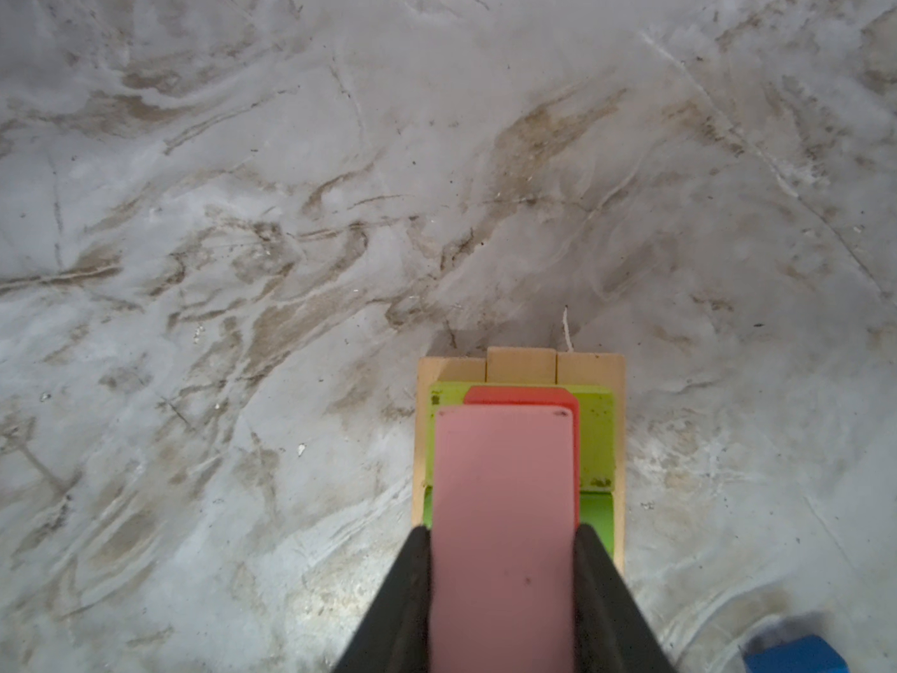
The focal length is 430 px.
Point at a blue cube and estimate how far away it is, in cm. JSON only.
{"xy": [798, 664], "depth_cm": 15.0}
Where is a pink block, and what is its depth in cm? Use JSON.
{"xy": [501, 635], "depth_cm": 8.3}
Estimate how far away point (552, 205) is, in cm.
17.0
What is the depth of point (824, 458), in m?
0.163
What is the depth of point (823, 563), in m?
0.161
